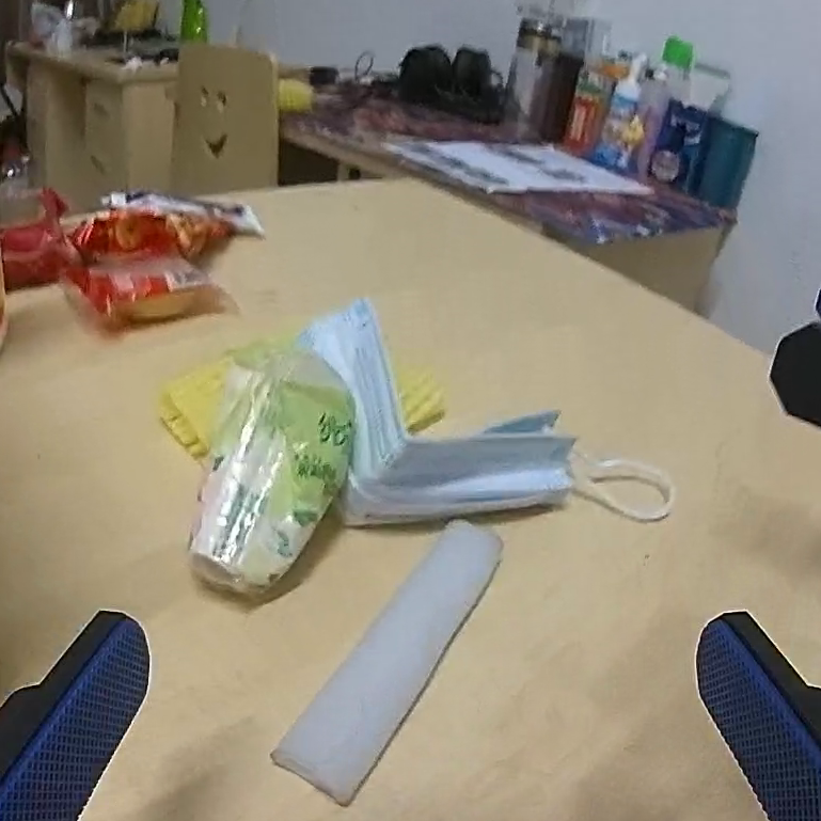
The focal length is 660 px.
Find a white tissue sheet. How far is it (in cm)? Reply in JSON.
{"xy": [348, 725], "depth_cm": 15.5}
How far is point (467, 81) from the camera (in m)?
1.11
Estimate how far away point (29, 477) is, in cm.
21.4
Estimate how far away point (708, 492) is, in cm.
28.5
